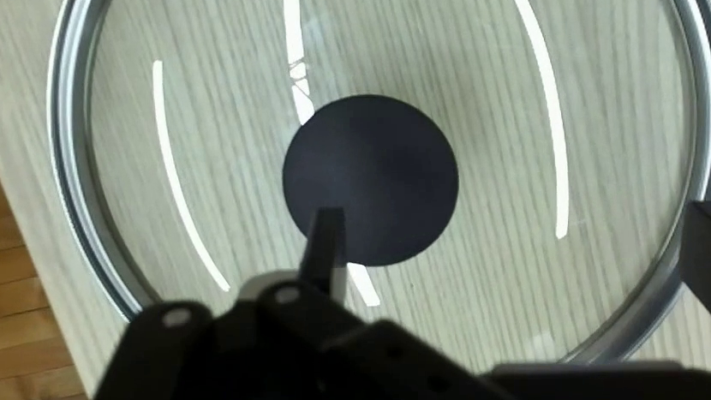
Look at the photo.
camera to the surface at 494,26 distance pls
I need it in millimetres. Return JSON. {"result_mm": 252}
camera to the knob located at 370,179 distance pls
I need it in millimetres. Return JSON. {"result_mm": 203}
camera to the surface at 265,119 distance pls
I need it in millimetres. Return JSON. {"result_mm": 273}
